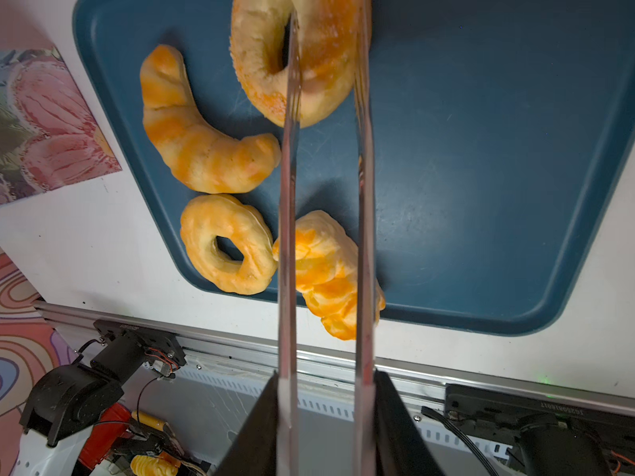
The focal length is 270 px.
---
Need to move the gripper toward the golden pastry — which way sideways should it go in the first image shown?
left
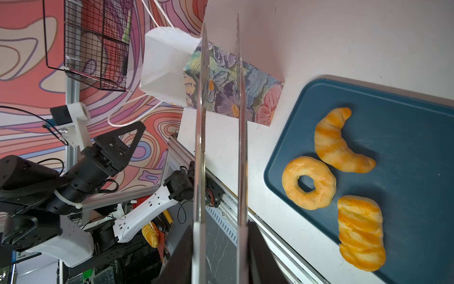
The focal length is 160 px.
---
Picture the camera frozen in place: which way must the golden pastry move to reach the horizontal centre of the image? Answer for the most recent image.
left
